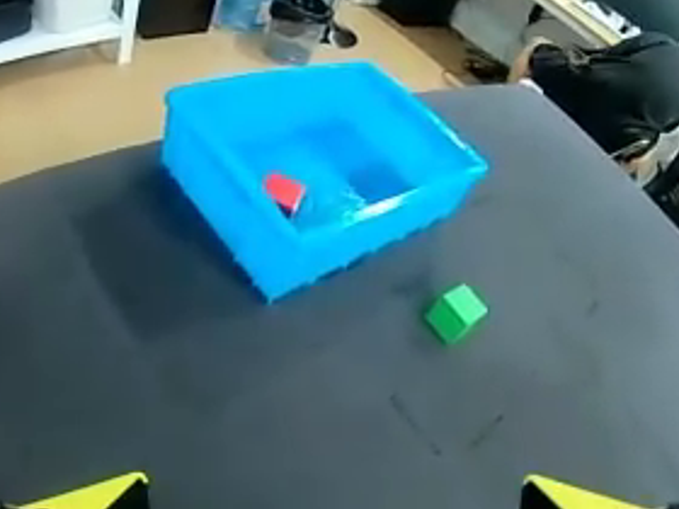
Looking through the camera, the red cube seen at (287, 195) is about 36 cm away.
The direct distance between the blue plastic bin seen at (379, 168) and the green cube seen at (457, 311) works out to 18 cm.
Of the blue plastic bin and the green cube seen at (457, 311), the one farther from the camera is the blue plastic bin.
